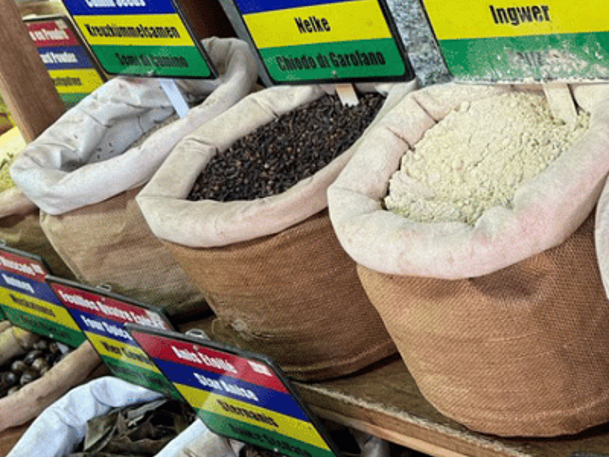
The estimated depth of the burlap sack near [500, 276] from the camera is 1.160 m.
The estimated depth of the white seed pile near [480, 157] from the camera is 1.279 m.
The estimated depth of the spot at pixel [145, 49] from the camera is 1.594 m.
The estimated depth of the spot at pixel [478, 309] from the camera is 1.171 m.
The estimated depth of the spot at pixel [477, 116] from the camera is 1.332 m.
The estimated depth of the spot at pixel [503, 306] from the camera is 1.169 m.
